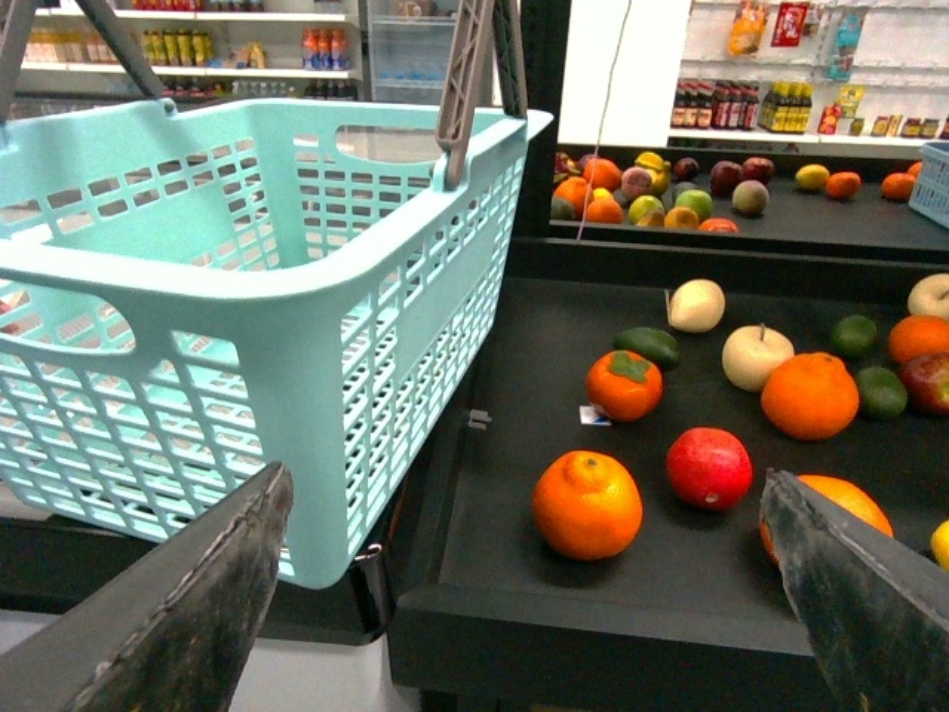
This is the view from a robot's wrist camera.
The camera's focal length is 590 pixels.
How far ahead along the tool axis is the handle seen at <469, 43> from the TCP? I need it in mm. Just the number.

212

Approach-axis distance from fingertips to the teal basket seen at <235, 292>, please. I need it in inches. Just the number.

3.3

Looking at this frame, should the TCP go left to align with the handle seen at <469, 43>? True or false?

True.

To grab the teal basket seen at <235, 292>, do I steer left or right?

left

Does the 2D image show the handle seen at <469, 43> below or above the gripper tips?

Above.

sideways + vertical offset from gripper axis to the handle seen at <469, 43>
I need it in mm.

left by 10, up by 61

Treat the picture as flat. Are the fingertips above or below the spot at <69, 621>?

Above.

